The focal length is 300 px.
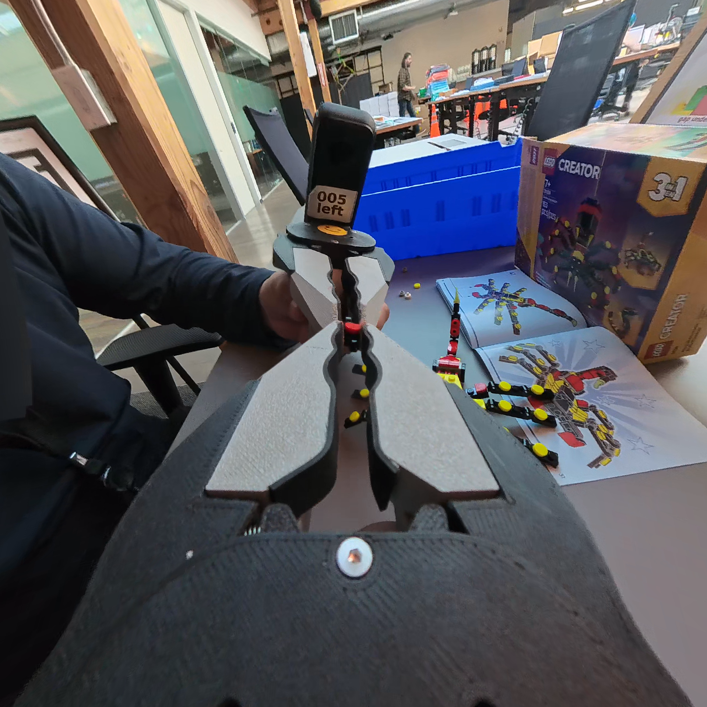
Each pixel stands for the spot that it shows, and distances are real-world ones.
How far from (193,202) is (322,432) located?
1.161 m

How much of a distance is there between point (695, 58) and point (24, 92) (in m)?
3.154

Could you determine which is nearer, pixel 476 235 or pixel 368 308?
pixel 368 308

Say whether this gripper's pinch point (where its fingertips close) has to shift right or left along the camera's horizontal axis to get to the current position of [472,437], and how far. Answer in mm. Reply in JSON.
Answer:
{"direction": "right", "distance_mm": 31}

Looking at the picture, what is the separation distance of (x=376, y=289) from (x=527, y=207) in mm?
247

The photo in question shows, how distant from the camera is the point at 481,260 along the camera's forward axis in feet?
1.348

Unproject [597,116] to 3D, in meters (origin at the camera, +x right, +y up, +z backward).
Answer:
(3.098, 3.000, -3.762)

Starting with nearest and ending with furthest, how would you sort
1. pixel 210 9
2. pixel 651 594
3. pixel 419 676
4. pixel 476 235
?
pixel 419 676 < pixel 651 594 < pixel 476 235 < pixel 210 9

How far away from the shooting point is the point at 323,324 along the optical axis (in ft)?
0.524

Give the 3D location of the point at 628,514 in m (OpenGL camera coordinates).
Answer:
(0.148, -0.087, -0.160)

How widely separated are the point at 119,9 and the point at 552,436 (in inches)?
53.69

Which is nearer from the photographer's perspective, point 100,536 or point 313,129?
point 313,129

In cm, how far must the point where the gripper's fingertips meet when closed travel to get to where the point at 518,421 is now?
14.9

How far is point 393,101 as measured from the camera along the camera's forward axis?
3.375m

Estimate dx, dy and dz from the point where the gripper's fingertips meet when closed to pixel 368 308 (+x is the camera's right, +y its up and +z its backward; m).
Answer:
(0.009, 0.011, -0.015)

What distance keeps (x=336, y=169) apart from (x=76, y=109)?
0.995 m

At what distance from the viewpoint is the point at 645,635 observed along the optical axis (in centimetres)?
12.7

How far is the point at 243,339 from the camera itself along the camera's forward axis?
1.181 ft

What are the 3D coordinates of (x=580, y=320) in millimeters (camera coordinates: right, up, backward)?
(207, 30, -270)

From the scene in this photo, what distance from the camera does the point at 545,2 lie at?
4.940 metres

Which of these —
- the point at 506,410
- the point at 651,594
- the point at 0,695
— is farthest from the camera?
the point at 0,695

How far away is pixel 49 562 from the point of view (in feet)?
0.817

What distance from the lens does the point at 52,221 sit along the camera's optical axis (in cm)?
31.1

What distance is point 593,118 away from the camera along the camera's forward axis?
12.171 feet

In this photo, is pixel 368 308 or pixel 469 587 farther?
pixel 368 308

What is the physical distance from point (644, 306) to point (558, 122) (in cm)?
149.6

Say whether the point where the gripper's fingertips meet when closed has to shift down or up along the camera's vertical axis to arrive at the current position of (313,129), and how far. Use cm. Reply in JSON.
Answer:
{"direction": "up", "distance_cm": 14.5}
